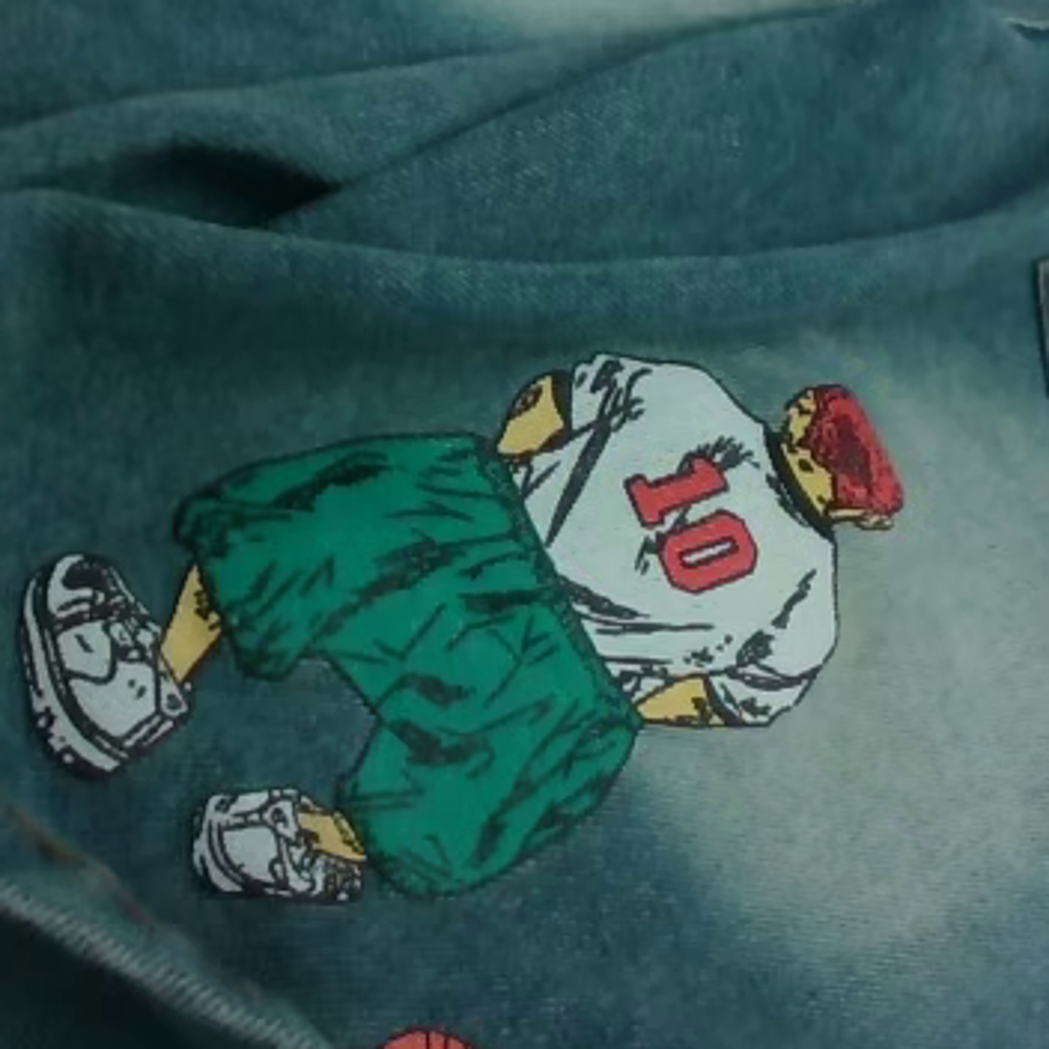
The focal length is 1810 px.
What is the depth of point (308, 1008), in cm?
20.7
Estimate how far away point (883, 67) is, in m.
0.30
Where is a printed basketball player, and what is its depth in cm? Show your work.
Location: (543, 600)
Edges: (384, 438), (576, 822)
Size in pixels = √((576 − 384)² + (822 − 438)²) = 429 px
Physical size ≈ 5.7 cm
Depth = focal length × physical size ÷ size in pixels = 1810 × 5.7 ÷ 429 = 24.0 cm
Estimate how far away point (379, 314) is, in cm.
24.2
